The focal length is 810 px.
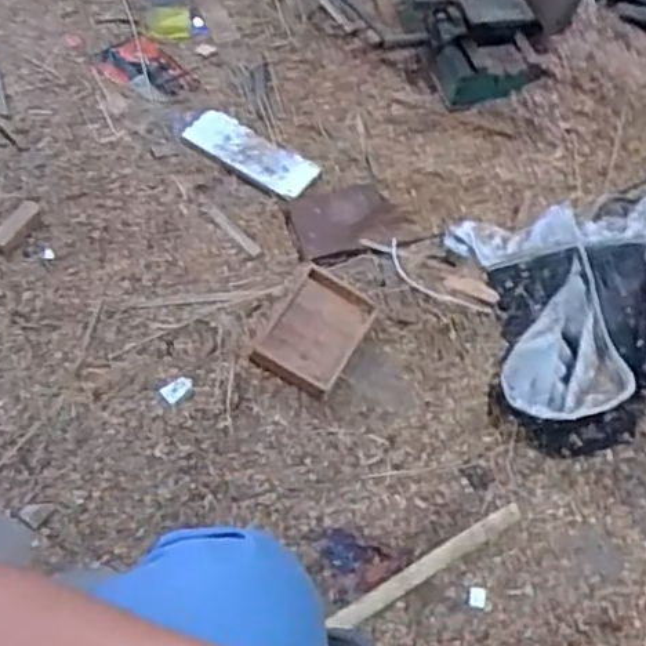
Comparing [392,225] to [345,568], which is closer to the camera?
[345,568]

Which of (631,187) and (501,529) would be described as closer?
(501,529)

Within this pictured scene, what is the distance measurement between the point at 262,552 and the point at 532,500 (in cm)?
63.6

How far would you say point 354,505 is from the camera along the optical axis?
100.8 cm

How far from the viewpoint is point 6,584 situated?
37.8 centimetres

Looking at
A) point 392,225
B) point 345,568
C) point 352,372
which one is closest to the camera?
point 345,568

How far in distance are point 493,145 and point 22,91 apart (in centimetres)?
76.1

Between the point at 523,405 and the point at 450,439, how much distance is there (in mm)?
102

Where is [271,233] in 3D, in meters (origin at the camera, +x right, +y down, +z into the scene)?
(-0.077, -0.132, 1.189)

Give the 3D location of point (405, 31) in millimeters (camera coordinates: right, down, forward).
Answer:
(139, -491, 1335)

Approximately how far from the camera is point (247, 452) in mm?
1019

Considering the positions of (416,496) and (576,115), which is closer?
(416,496)

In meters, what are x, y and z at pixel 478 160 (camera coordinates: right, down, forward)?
(0.245, -0.256, 1.273)

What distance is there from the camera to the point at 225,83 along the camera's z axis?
134.0 cm

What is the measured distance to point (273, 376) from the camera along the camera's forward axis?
1067 millimetres

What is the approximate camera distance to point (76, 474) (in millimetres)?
960

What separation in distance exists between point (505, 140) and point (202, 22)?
575 millimetres

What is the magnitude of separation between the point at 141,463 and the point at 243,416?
0.14 meters

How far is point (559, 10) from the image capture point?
122.1 centimetres

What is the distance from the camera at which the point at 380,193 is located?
1207mm

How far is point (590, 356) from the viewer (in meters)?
1.05

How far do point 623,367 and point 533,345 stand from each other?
0.363ft

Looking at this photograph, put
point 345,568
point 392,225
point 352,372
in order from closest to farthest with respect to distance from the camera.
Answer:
point 345,568 < point 352,372 < point 392,225
